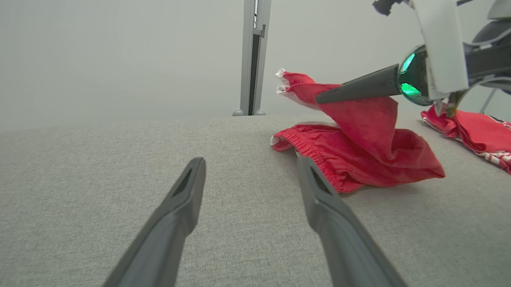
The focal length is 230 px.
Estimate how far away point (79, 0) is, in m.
0.529
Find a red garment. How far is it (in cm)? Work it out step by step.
Location: (360, 156)
Edges: (293, 125), (441, 165)
Size in pixels = √((441 − 293)² + (165 − 125)²) = 153 px
Real size ≈ 17.4 cm
Depth = focal length × real size ÷ size in pixels = 230 × 17.4 ÷ 153 = 26.2 cm
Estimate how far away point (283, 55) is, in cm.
71.3
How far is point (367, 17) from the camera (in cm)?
69.8
